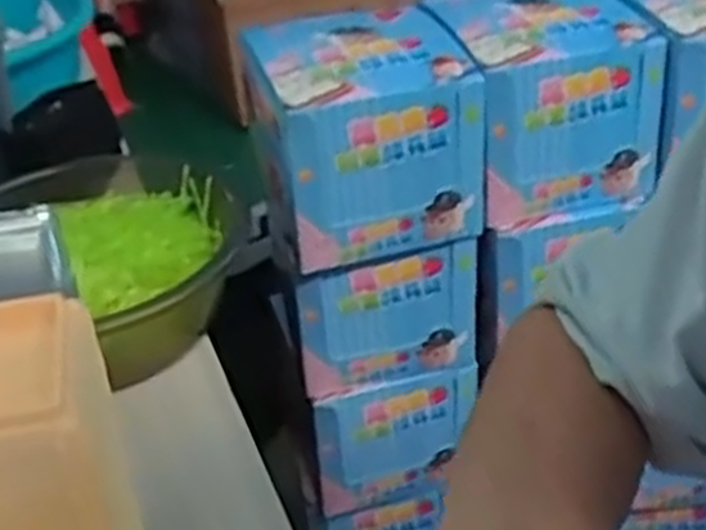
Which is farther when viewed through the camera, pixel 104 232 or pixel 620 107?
pixel 620 107

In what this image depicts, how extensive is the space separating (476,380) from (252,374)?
29.2 cm

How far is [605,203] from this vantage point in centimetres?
80.8

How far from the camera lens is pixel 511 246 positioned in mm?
789

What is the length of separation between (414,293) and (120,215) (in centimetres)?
23.5

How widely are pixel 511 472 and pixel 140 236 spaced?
41.7 centimetres

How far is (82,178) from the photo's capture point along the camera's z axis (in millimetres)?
776

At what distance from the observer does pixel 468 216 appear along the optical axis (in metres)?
0.779

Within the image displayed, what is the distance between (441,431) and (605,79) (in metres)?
0.331

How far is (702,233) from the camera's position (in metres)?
0.324

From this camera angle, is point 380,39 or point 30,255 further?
point 380,39

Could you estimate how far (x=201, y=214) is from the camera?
0.742 meters

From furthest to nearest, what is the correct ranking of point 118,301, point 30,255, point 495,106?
point 495,106 > point 118,301 > point 30,255

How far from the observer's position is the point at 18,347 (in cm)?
42.6

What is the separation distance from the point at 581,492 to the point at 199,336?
0.421 meters

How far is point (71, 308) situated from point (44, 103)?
49.8cm

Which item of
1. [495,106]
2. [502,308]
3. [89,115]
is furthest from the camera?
[89,115]

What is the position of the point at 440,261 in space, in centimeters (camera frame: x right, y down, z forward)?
(6.9, -0.3, 79.4)

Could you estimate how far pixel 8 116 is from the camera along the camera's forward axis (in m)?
0.904

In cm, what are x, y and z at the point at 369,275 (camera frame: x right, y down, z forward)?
(1.3, 0.9, 79.1)

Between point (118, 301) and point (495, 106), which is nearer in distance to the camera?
point (118, 301)

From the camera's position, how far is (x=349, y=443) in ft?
2.817

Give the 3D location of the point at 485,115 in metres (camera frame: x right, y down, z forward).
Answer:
(0.097, -0.109, 0.734)
